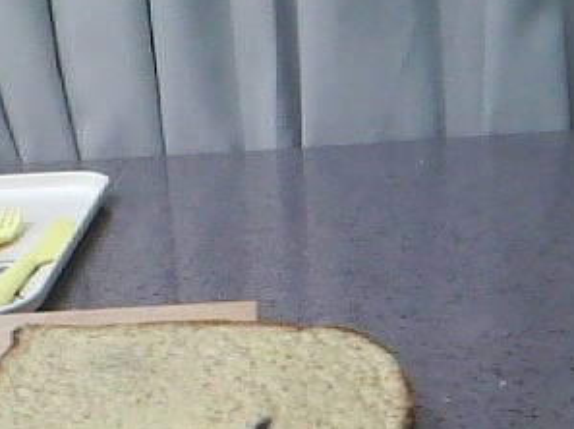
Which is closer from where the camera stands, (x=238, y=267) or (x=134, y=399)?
(x=134, y=399)

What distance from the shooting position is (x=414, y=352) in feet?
1.31

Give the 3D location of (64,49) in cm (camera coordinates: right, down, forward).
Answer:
(-17.7, -13.1, 75.9)

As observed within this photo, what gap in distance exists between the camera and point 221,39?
0.77m

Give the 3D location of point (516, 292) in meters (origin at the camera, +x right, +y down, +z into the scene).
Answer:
(0.109, 0.037, 0.459)

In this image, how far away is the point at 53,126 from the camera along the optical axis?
772mm

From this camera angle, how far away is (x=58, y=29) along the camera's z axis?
75.6 cm

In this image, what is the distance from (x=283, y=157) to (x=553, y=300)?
33.7 centimetres

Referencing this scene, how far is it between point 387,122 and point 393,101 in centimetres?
1.7

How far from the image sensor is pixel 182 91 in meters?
0.77

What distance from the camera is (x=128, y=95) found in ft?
2.52

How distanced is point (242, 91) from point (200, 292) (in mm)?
332

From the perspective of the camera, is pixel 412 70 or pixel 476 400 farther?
pixel 412 70

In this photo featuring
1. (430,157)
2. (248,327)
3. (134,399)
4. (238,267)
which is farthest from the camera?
(430,157)

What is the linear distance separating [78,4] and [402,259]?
37.2 cm

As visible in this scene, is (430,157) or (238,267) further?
(430,157)

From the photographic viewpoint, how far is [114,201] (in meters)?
0.65

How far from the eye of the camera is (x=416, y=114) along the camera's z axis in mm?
779

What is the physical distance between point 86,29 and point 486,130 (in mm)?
325

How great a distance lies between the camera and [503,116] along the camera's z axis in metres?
0.77

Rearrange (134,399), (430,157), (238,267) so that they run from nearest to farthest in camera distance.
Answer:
(134,399) < (238,267) < (430,157)

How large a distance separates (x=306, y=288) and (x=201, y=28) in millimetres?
342

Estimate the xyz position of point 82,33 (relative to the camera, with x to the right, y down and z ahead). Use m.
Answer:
(-0.161, -0.142, 0.750)
